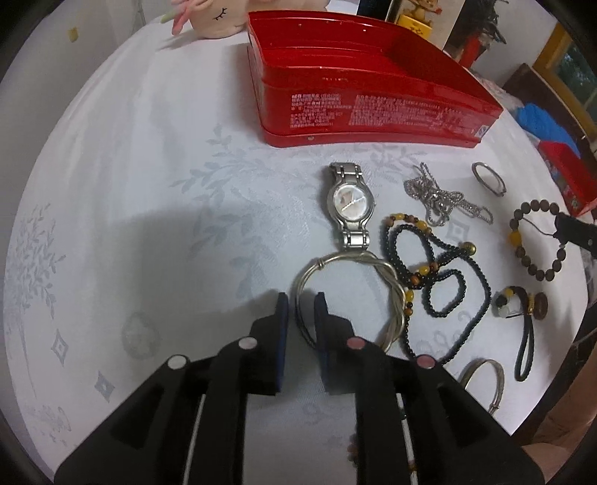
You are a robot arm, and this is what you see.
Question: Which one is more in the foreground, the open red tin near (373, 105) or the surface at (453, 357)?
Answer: The surface at (453, 357)

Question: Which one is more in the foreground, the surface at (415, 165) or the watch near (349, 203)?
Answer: The watch near (349, 203)

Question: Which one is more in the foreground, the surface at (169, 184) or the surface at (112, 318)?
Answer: The surface at (112, 318)

